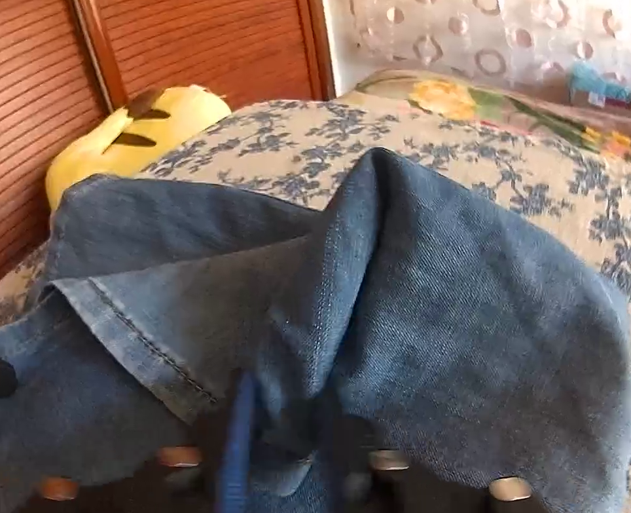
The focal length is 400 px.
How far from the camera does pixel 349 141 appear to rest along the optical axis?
335 mm

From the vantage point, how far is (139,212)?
185mm

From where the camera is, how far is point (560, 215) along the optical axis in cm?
22.7

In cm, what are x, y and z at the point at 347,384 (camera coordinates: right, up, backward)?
(0.9, -3.6, -10.9)

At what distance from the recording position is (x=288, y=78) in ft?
3.676

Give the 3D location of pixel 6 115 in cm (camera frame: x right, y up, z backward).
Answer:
(-55.3, 26.9, -54.4)

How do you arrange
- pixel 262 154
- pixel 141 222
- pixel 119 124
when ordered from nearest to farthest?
pixel 141 222 → pixel 262 154 → pixel 119 124

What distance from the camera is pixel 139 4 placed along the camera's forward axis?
661mm

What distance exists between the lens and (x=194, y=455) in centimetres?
7.9

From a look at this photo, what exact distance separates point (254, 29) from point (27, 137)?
644 mm

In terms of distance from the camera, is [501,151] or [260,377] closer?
[260,377]

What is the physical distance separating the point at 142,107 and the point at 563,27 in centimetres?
177.3

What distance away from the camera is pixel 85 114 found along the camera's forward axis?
0.685 m

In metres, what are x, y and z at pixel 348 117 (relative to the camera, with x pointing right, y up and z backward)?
(0.033, 0.134, -0.375)

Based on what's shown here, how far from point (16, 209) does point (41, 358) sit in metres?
0.658

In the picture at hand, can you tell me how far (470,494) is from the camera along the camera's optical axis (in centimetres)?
6.7

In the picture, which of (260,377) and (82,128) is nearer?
(260,377)

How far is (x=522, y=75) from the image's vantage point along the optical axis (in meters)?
1.607

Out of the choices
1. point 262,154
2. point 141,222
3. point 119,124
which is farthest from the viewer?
point 119,124

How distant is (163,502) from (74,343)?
117 millimetres

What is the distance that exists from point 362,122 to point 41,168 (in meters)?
0.634

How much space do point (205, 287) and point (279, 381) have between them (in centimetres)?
6.2
